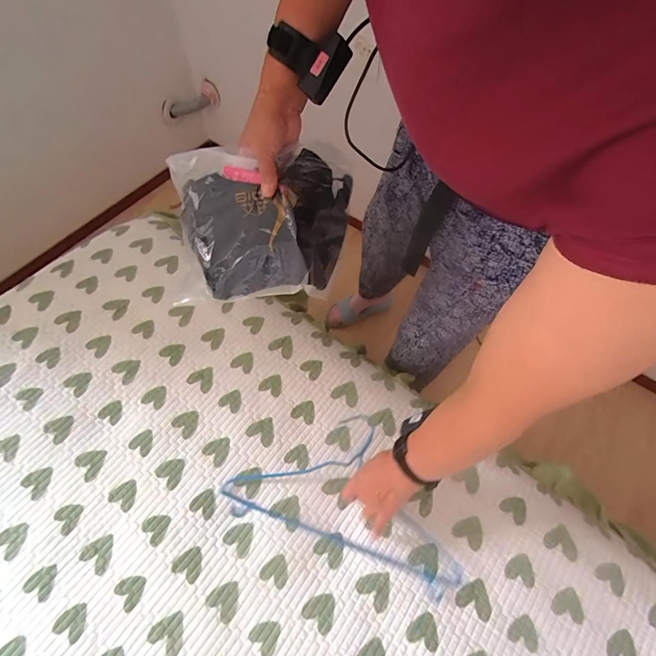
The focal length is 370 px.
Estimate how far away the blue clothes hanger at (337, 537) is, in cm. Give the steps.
Edges: (222, 484), (462, 581)
True size ≈ 44.5 cm
Apparent size = √((462 - 222)² + (581 - 484)²) = 259 px
Depth = focal length · true size / apparent size = 370 · 44.5 / 259 = 63.6 cm
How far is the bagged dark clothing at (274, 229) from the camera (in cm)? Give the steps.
Edges: (171, 179), (352, 179)
True size ≈ 26.7 cm
Apparent size = 352 - 171 = 181 px
Depth = focal length · true size / apparent size = 370 · 26.7 / 181 = 54.6 cm
